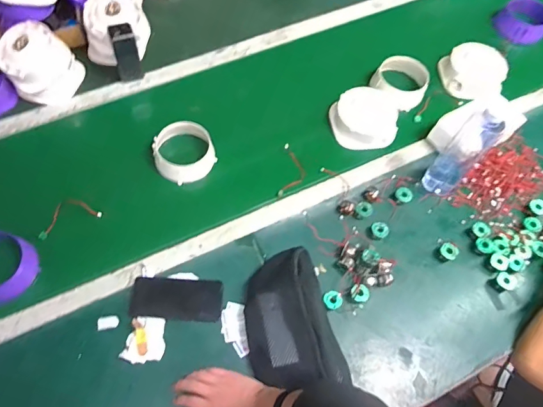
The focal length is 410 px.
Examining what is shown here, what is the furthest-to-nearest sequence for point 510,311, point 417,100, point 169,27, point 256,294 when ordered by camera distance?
point 169,27, point 417,100, point 510,311, point 256,294

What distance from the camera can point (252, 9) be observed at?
110.7 centimetres

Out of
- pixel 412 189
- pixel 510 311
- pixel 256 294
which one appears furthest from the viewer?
pixel 412 189

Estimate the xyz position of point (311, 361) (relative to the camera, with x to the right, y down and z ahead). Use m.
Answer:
(0.058, 0.235, 0.621)

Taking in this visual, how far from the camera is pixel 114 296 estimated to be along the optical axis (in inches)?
28.07

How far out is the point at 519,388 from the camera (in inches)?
35.01

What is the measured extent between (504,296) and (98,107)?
2.922 feet

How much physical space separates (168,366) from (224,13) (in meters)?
0.90

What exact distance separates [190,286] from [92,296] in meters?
0.18

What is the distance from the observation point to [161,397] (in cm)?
64.7

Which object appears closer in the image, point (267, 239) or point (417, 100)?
point (267, 239)

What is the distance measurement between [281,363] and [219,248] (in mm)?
240

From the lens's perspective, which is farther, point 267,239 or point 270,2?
point 270,2

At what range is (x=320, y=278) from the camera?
2.515 feet

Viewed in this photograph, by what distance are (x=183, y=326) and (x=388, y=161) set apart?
0.54 meters

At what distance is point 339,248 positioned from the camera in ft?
2.57

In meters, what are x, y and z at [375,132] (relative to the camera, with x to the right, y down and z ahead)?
(0.217, -0.149, 0.889)

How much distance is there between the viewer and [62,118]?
2.852 feet

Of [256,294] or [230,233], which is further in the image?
[230,233]

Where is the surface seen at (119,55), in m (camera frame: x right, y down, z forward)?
(-0.330, -0.321, 0.868)

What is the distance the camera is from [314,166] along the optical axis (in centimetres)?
87.9

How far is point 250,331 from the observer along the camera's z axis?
692mm

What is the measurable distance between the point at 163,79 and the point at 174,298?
516 mm
